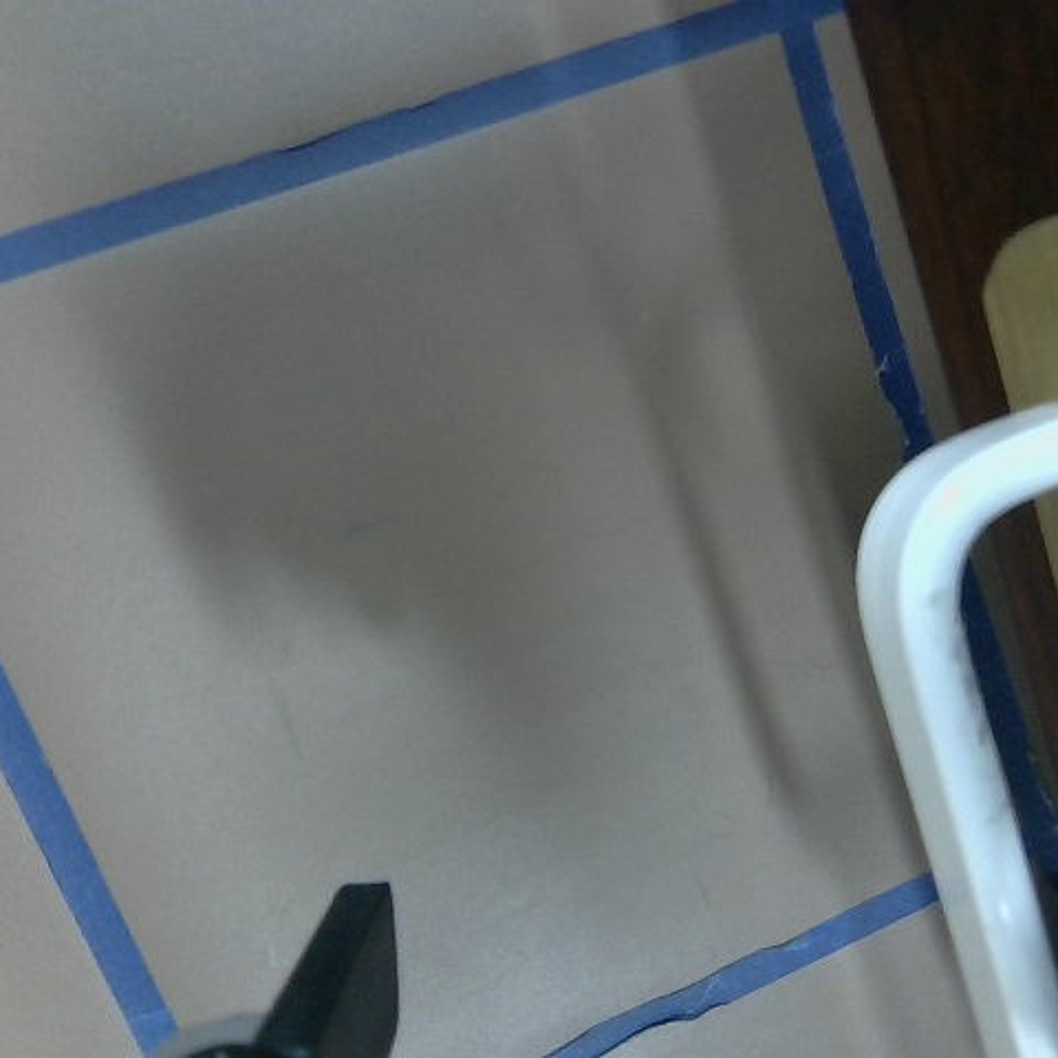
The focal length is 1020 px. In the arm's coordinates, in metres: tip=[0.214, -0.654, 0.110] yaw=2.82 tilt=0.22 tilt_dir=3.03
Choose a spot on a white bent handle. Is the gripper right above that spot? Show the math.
White bent handle: pixel (957, 486)
Spot straight below the gripper: (583, 722)
Error right in the image ≈ 0.033 m
Error up in the image ≈ 0.065 m
Image right, in the arm's axes = (cos(yaw), sin(yaw)) = (cos(2.82), sin(2.82)) = (-0.949, 0.316)
Image up, in the arm's axes = (-sin(yaw), cos(yaw)) = (-0.316, -0.949)
Move = error right * image right + error up * image up = 0.033 * (-0.949, 0.316) + 0.065 * (-0.316, -0.949) = (-0.052, -0.051) m
Target = tip + move = (0.214, -0.654) + (-0.052, -0.051) = (0.162, -0.705) m
Distance to move = sqrt((-0.052)^2 + (-0.051)^2) = 0.073 m
Lined up (within 0.02 m)? 0.073 >= 0.02, so no
